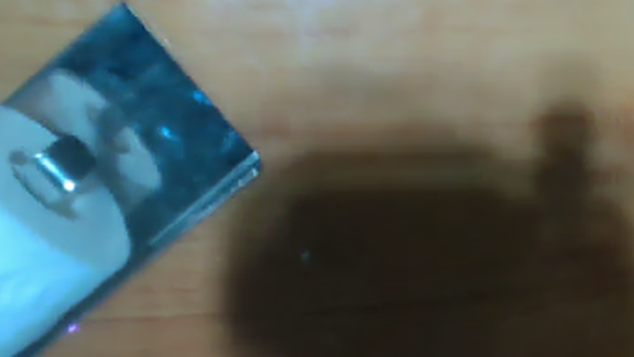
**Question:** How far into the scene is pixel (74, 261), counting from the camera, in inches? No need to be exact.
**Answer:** 13 in

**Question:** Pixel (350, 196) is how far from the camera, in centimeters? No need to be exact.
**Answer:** 42 cm

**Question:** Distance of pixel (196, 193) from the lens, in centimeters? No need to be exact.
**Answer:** 41 cm

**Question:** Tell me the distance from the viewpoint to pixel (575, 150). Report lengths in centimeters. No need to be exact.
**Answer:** 41 cm

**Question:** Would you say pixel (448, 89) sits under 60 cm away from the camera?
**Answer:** yes

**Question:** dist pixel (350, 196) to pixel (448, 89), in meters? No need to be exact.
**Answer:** 0.07 m

